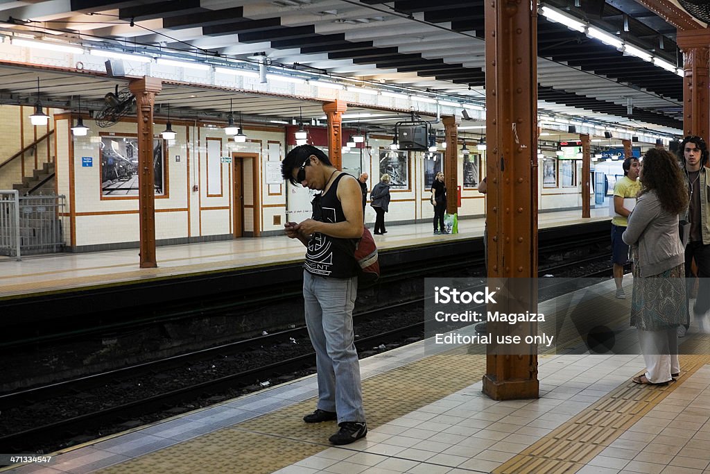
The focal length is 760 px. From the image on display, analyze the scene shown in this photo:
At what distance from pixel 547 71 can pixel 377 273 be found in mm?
12398

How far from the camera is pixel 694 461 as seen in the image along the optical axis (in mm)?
3646

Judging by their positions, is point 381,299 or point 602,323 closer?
point 602,323

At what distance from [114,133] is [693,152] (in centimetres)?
1341

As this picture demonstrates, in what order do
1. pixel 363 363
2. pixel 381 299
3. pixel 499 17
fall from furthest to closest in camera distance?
pixel 381 299
pixel 363 363
pixel 499 17

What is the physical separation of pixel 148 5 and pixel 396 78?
7963mm

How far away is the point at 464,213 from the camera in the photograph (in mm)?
30516

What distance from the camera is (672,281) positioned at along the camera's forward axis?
5172 millimetres

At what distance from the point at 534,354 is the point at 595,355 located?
161cm

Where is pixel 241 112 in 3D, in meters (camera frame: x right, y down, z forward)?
(-2.92, -3.21, 19.44)

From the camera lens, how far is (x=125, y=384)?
837cm

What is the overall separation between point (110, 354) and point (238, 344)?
6.20 ft

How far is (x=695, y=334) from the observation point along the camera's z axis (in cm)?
713

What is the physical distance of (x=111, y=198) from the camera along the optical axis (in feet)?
55.8

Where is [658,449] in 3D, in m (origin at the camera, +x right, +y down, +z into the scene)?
(1.54, 1.08, 3.85)

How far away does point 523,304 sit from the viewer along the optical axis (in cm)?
493

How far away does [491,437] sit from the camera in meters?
4.14

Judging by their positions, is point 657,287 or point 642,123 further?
point 642,123

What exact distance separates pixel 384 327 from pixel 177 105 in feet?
29.4

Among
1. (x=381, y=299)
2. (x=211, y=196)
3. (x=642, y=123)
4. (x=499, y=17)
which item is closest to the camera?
(x=499, y=17)

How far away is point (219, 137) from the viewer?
782 inches

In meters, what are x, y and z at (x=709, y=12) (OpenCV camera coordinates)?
(2.63, -1.66, 5.60)

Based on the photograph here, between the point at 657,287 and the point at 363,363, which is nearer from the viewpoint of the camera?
the point at 657,287
